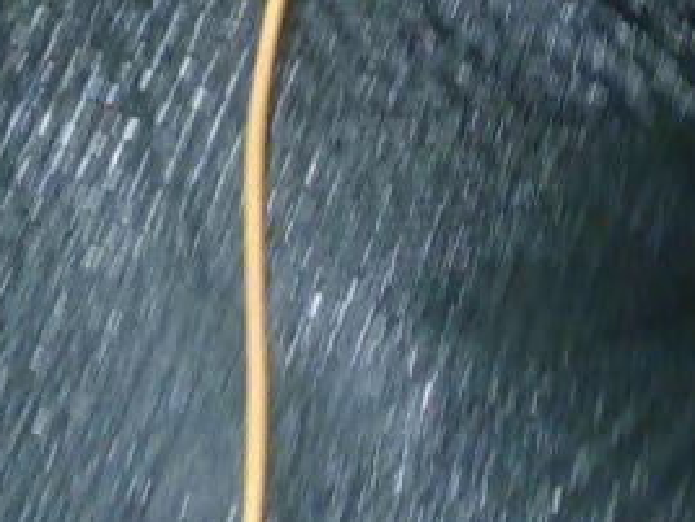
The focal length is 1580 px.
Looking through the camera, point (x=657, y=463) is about 488 mm away.
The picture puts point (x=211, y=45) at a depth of 540 mm.
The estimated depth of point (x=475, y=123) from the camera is 531 mm.
